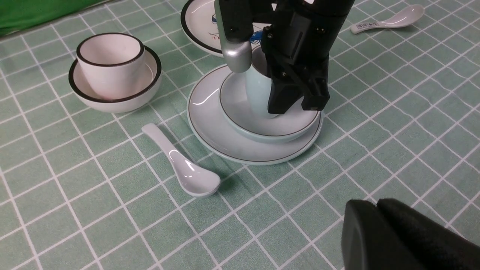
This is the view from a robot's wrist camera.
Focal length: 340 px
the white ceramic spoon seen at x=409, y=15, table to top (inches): 1.1
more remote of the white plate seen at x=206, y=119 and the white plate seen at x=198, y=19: white plate seen at x=198, y=19
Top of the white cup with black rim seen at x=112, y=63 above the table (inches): 3.5
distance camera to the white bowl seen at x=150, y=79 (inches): 17.2
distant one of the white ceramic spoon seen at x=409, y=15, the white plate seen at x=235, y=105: white ceramic spoon
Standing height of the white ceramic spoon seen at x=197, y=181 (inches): 0.7
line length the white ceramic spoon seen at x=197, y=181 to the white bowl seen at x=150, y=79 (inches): 5.9
